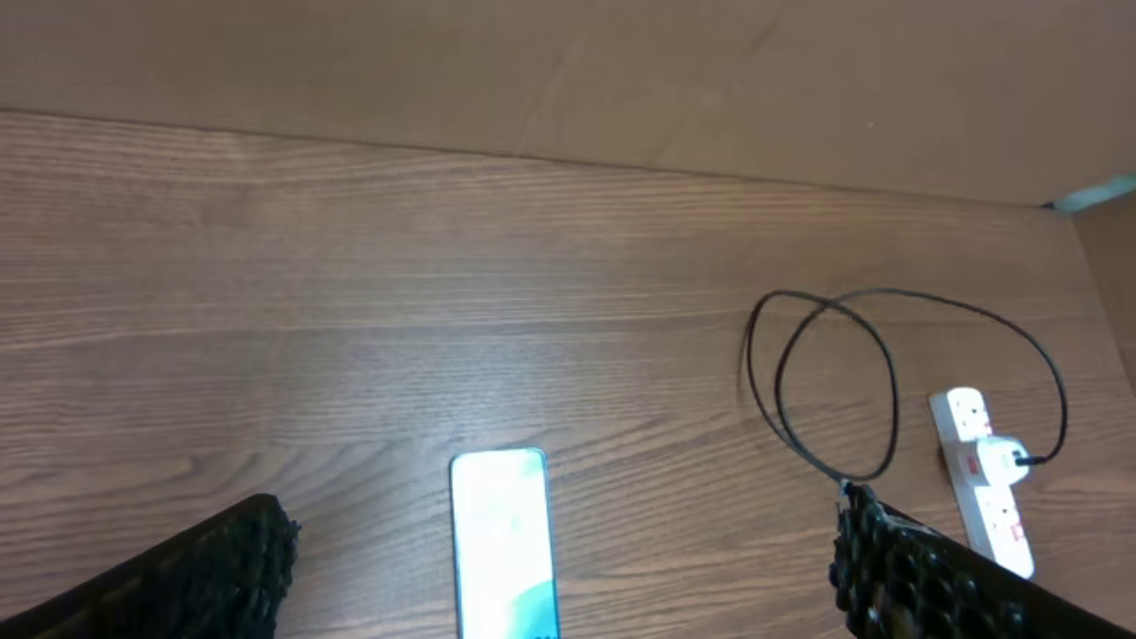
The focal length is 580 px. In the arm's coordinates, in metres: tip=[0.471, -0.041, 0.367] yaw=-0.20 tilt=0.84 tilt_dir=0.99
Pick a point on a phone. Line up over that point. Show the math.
Phone: at (499, 478)
Spot straight below the gripper: (373, 507)
Offset right in the picture ≈ 0.092 m
Offset up in the picture ≈ 0.023 m
Picture right, in the arm's axes = (cos(yaw), sin(yaw)) = (cos(-0.20), sin(-0.20)) = (0.980, -0.199)
Picture up, in the arm's axes = (-sin(yaw), cos(yaw)) = (0.199, 0.980)
Move = offset right × picture right + offset up × picture up = 0.092 × (0.980, -0.199) + 0.023 × (0.199, 0.980) = (0.095, 0.004) m
Target = tip + move = (0.471, -0.041) + (0.095, 0.004) = (0.566, -0.037) m
Distance to move = √(0.095² + 0.004²) = 0.095 m
Lined up to begin with (within 0.02 m)? 0.095 ≥ 0.02, so no
